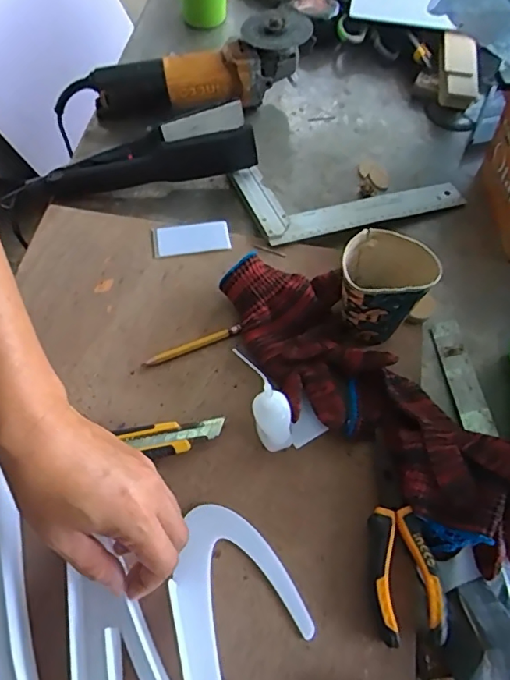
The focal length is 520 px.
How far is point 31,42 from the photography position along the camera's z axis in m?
1.661

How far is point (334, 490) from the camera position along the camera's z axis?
44.7cm

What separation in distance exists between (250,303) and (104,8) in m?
1.637

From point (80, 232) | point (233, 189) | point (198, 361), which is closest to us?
point (198, 361)

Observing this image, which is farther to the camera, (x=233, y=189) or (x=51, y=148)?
(x=51, y=148)

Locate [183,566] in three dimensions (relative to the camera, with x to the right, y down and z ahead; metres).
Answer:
(-0.056, 0.178, 0.412)

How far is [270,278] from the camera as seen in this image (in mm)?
513

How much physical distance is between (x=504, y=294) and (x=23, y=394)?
491mm

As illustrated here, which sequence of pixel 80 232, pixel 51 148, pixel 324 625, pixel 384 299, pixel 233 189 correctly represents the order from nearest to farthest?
1. pixel 324 625
2. pixel 384 299
3. pixel 80 232
4. pixel 233 189
5. pixel 51 148

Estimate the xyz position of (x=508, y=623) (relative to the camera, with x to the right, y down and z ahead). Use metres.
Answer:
(0.185, 0.206, 0.380)

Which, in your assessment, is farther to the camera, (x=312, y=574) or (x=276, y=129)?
(x=276, y=129)

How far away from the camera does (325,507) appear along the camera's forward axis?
44.0 cm

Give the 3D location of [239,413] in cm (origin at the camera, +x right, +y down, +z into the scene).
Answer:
(-1.4, 6.7, 47.5)

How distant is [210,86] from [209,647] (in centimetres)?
61.6

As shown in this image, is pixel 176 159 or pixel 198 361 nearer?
pixel 198 361

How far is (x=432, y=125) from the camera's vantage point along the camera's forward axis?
71.7cm

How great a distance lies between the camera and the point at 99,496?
0.324 metres

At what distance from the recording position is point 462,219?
617 millimetres

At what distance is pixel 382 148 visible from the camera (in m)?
0.678

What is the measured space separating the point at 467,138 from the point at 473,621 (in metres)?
0.577

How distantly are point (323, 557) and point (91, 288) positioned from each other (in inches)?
13.28

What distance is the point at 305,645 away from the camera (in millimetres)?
386

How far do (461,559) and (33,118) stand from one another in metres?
1.833
